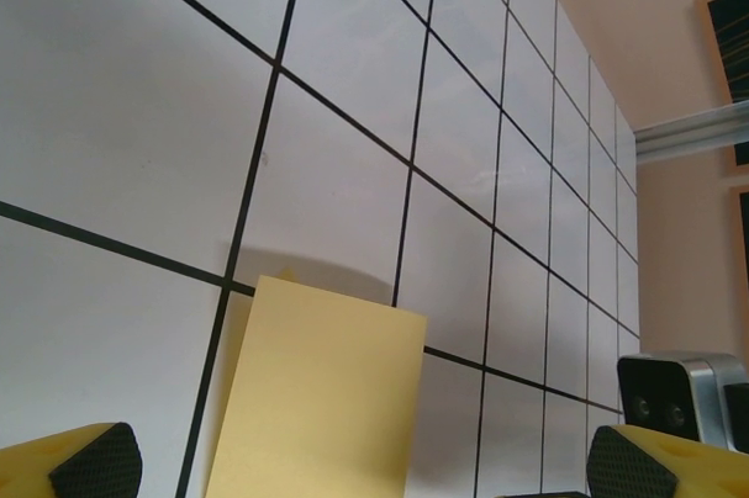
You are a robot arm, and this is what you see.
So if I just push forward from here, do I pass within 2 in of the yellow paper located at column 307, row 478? No
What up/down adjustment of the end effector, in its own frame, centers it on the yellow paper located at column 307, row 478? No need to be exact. Down by 9 cm
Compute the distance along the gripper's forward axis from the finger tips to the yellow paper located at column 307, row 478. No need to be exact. 7 cm
